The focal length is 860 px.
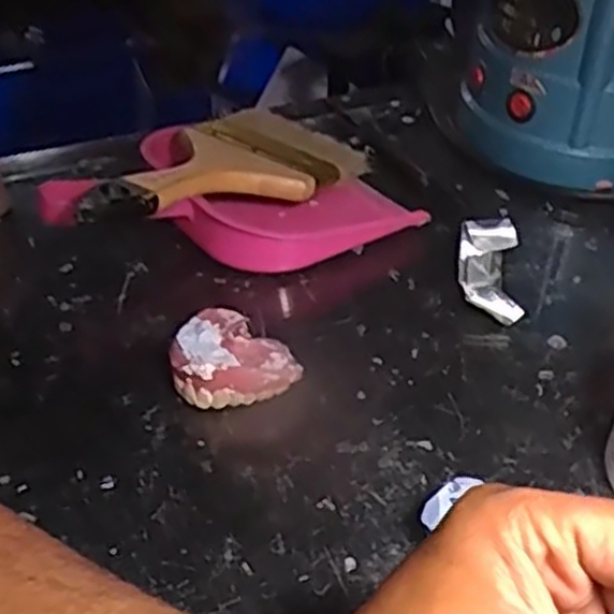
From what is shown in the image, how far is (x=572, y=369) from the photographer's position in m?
0.44

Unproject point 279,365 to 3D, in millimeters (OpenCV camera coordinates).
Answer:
(-13, 29, 423)

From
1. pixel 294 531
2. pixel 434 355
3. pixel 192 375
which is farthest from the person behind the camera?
pixel 434 355

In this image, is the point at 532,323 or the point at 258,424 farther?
the point at 532,323

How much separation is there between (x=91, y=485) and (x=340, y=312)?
0.569 feet

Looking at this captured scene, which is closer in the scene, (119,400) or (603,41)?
(119,400)

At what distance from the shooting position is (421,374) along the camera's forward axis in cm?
44.2

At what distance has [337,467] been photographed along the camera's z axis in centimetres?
38.7

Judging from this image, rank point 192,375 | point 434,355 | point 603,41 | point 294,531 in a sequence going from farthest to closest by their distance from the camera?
point 603,41 > point 434,355 > point 192,375 > point 294,531

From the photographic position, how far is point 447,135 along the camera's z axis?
64.8cm

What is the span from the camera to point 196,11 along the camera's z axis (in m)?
1.05

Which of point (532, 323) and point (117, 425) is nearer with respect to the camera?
point (117, 425)

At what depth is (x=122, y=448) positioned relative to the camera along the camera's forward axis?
0.40 m

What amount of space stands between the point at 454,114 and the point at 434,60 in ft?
0.14

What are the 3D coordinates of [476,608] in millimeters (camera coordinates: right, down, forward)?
(40, 71, 195)

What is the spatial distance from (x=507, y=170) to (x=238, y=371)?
27.4cm

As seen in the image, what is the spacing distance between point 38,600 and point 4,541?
1.31 inches

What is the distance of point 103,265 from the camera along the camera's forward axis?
0.51 m

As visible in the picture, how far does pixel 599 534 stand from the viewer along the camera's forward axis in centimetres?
19.7

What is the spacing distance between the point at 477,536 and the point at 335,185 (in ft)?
1.24

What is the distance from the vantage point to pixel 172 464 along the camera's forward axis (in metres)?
0.39

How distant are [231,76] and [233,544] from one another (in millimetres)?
719

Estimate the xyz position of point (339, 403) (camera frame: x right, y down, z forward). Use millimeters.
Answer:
(16, 48, 425)
